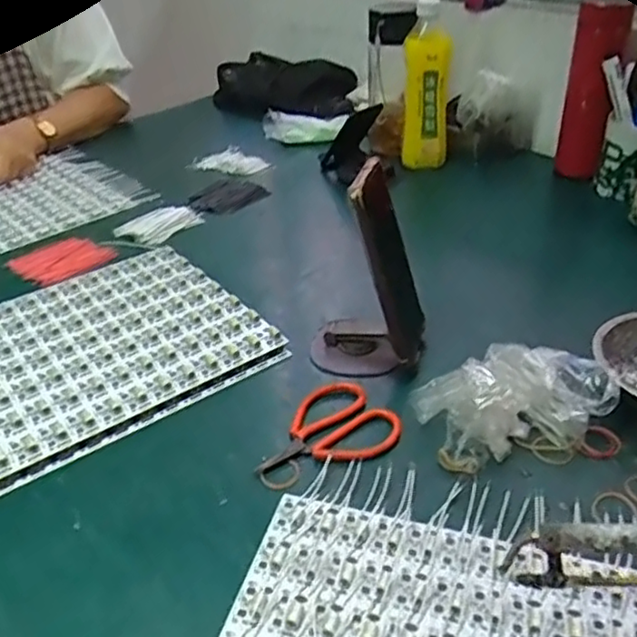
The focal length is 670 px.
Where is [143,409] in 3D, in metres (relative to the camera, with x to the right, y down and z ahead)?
(-0.140, 0.073, 0.537)

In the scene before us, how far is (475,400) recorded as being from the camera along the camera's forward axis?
1.484 feet

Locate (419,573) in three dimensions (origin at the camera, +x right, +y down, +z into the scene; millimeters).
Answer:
(62, 157, 412)

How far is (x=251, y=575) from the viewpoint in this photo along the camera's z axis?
418 mm

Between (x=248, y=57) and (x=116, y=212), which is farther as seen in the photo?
(x=248, y=57)

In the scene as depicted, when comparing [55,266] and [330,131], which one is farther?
[330,131]

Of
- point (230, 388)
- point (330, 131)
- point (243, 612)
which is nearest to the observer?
point (243, 612)

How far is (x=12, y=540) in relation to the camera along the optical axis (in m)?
0.45

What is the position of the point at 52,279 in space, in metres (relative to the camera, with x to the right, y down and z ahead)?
(-0.282, -0.041, 0.709)

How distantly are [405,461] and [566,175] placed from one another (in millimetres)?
485

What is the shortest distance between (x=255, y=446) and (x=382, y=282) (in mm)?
159

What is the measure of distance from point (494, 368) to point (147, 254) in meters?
0.42

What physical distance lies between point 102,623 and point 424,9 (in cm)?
73.9

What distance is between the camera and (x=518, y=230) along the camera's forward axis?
85.7cm

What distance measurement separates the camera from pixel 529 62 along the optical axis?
86.9 centimetres

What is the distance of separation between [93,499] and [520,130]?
2.354 ft

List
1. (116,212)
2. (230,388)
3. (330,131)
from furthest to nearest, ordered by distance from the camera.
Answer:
(330,131) > (116,212) > (230,388)

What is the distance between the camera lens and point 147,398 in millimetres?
542

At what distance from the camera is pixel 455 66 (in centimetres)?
92.5

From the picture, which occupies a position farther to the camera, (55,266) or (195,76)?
(195,76)

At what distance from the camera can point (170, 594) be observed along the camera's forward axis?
1.357ft

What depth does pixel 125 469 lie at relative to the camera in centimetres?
49.7

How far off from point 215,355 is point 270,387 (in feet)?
0.19
